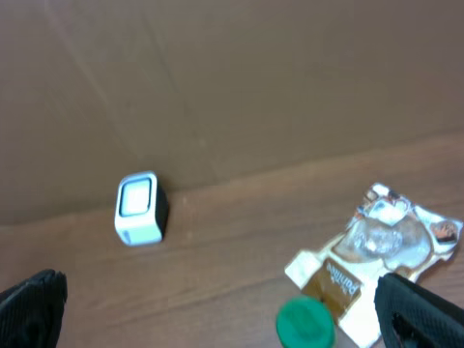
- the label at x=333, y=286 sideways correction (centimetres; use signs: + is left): -15
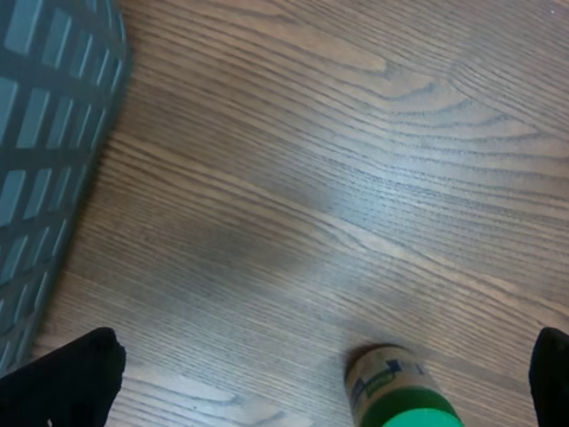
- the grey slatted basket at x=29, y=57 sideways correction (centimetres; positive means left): +11
